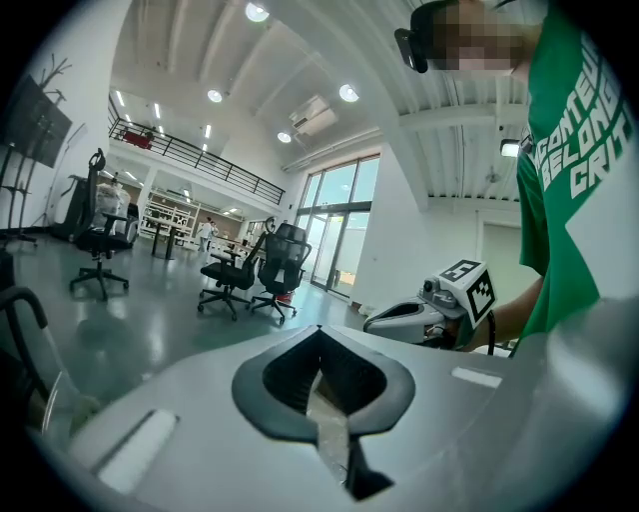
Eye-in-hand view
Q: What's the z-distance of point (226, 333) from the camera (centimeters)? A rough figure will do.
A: Approximately 111 centimeters.
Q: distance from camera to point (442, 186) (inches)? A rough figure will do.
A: Its depth is about 81 inches.
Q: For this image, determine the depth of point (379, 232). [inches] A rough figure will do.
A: I'd say 128 inches.
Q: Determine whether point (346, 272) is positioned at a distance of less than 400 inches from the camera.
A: yes
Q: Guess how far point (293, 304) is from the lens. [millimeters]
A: 2454 millimeters, roughly.
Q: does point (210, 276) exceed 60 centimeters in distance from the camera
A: yes
